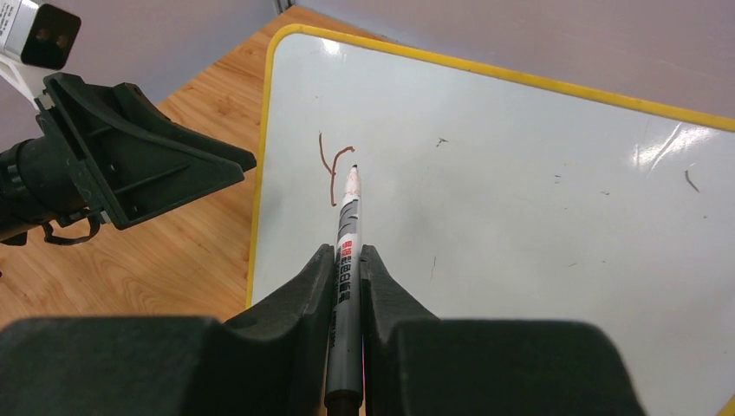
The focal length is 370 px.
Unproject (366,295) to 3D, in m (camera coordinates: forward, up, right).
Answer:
(0.098, -0.024, 0.001)

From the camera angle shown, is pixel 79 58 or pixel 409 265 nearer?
pixel 409 265

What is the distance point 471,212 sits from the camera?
24.5 centimetres

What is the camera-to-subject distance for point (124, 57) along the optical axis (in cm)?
56.5

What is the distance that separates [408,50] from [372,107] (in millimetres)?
42

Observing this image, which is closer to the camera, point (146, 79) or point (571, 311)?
point (571, 311)

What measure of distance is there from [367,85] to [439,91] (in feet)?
0.16

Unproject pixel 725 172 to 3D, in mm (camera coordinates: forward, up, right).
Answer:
(187, 17, 183)

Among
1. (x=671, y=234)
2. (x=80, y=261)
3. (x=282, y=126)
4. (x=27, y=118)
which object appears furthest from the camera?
(x=27, y=118)

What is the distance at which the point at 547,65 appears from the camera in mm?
527

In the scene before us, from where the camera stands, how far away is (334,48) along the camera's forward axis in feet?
0.81

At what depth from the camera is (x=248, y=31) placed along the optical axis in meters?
0.72

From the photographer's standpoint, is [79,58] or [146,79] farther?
[146,79]

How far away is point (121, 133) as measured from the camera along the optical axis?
0.23 metres

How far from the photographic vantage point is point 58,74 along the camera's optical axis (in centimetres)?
21.6

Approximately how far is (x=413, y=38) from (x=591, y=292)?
0.53 m

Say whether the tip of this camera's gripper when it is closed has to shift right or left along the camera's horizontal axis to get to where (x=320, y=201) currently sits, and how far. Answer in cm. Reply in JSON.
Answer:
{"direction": "left", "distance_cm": 2.8}

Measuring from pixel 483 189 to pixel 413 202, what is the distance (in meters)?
0.05

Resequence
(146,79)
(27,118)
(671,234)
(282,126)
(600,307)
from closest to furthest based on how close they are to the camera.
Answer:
(671,234) → (600,307) → (282,126) → (27,118) → (146,79)

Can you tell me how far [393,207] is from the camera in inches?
10.44

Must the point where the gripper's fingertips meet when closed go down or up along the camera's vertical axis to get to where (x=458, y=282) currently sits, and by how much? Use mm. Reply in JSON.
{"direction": "down", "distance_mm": 35}

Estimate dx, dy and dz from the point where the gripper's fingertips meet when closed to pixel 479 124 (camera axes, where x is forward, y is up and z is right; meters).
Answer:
(0.077, 0.069, 0.076)

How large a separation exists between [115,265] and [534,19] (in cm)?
61.8

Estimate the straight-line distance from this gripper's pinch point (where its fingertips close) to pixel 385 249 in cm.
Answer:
13.1

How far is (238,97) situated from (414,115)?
1.427 ft

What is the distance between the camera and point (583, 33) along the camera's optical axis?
0.47m

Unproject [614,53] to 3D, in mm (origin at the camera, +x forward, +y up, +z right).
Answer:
(465, 192, 316)
